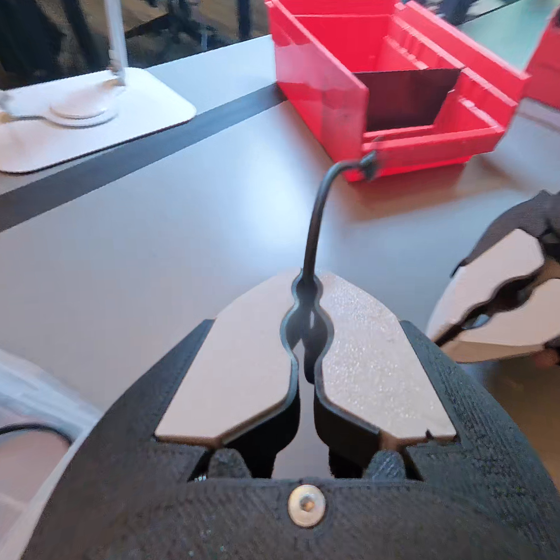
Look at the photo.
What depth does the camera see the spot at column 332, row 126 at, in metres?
Roughly 0.362 metres from the viewpoint.
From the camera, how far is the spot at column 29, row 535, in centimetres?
17.2 centimetres.
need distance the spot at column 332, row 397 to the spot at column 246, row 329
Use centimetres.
About 3.3 centimetres, straight-line.
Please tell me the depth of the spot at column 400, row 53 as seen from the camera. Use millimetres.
Estimated at 483 millimetres.
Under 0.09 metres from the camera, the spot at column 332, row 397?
yes
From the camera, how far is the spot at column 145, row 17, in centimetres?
Estimated at 247.9 centimetres.
